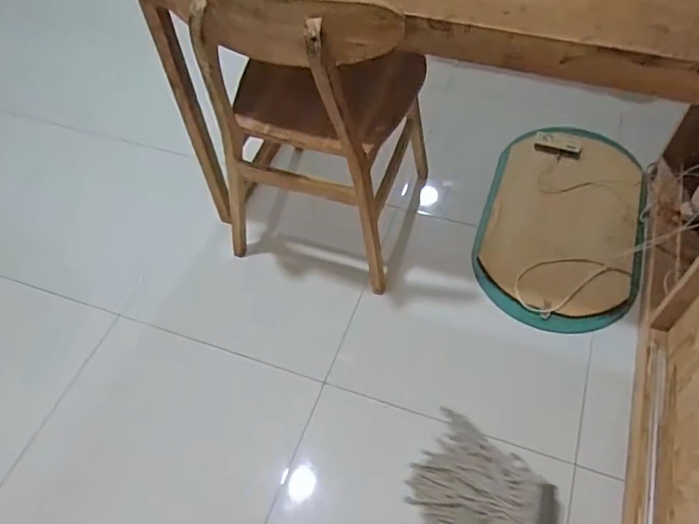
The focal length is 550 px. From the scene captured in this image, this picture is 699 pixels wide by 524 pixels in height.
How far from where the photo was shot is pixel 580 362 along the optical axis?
1348mm

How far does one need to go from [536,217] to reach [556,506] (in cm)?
81.4

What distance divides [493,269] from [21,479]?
1.309 meters

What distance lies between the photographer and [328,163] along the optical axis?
1739 millimetres

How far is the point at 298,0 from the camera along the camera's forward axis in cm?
91.4

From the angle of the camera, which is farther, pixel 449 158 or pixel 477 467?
pixel 449 158

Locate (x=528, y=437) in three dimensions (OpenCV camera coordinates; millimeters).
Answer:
(421, 414, 1282)

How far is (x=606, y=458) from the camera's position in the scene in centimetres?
122.2

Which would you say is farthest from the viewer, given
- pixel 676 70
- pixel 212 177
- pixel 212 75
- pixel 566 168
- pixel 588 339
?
pixel 566 168

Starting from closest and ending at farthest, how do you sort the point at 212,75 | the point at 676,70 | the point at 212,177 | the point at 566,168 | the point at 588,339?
1. the point at 676,70
2. the point at 212,75
3. the point at 588,339
4. the point at 212,177
5. the point at 566,168

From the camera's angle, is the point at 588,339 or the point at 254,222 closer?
the point at 588,339

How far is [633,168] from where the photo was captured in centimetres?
164.1

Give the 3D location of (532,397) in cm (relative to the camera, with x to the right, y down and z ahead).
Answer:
(45.0, 33.5, 134.2)

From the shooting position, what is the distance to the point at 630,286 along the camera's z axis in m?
1.454

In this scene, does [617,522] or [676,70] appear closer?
[676,70]

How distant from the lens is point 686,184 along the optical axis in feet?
4.838

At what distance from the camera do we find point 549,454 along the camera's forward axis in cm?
124.0

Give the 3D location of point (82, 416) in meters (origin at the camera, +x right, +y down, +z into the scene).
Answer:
(-0.676, 0.393, 1.400)

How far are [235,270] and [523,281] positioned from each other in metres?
0.808

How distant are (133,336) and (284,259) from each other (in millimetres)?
450

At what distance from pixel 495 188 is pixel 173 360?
107.5 centimetres

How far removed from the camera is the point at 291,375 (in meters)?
1.416

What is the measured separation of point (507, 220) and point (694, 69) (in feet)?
2.631
